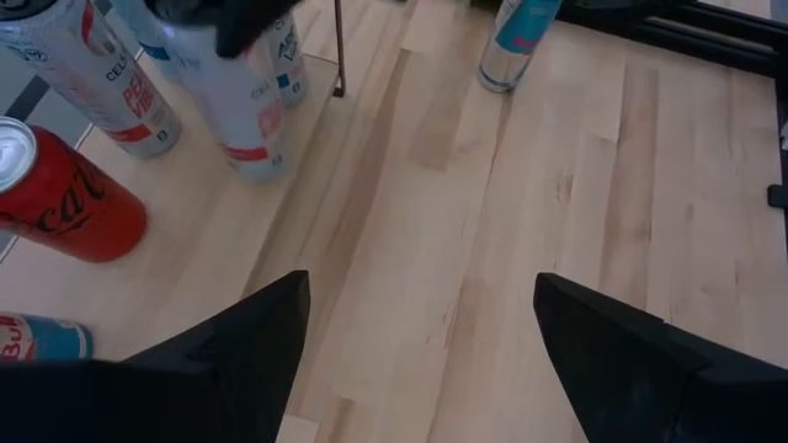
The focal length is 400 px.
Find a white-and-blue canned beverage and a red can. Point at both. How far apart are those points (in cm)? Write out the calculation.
White-and-blue canned beverage: at (523, 19), depth ≈ 37.4 cm
Red can: at (69, 209), depth ≈ 25.6 cm
Difference in the image plane ≈ 38.1 cm
Depth difference = 37.4 - 25.6 = 11.8 cm
Distance = sqrt(difference in the image plane^2 + depth difference^2) = sqrt(38.1^2 + 11.8^2) = 39.9 cm
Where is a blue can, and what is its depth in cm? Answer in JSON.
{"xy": [37, 337], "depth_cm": 25.6}
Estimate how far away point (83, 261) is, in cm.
32.9
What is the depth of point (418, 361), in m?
0.37
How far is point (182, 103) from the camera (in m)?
0.39
